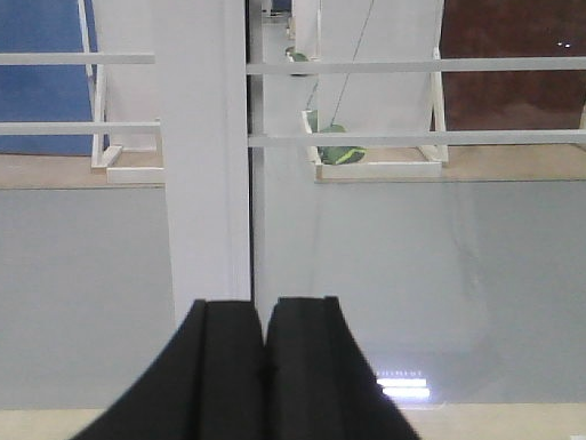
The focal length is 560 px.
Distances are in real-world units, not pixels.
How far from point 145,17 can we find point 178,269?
9.38 inches

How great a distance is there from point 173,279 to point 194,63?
216mm

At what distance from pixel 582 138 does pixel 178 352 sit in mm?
515

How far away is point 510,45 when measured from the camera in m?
0.495

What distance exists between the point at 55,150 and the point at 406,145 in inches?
13.59

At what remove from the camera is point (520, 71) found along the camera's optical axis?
1.718ft

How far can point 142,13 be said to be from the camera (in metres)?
0.504

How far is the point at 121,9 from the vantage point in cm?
53.3

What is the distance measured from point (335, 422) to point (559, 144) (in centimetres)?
51.5

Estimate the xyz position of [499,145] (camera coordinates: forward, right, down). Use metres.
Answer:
(0.522, 0.187, -0.068)

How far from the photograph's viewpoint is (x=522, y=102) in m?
0.505

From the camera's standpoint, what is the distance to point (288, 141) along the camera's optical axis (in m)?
0.516

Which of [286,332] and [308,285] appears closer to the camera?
[286,332]

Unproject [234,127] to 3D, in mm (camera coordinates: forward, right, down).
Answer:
(498, -52, -82)

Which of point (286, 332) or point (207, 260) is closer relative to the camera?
point (286, 332)

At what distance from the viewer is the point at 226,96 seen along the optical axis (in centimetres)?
48.7

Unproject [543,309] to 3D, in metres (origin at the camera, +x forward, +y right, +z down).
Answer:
(0.612, 0.259, 0.092)

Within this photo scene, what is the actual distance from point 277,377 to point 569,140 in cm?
51.4

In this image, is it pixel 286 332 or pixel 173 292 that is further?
pixel 173 292

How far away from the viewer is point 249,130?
19.97 inches

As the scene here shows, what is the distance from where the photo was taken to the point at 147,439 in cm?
7.2
